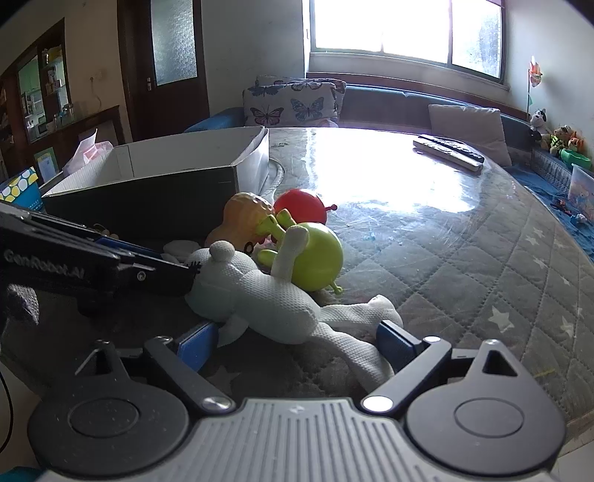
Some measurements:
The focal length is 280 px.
Query: Camera-to-spot at pixel [385, 105] range? Use centimetres.
Result: 162.3cm
Query: Find the table and give the pixel. (Use "N/A" if it's out of view.)
Result: [464, 241]
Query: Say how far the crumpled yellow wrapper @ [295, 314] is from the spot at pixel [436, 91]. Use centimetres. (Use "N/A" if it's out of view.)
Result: N/A
Query: Give the pixel coordinates of an orange toy. (Use "N/A" if it's out of view.)
Result: [241, 219]
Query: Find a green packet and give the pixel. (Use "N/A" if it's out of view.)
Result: N/A
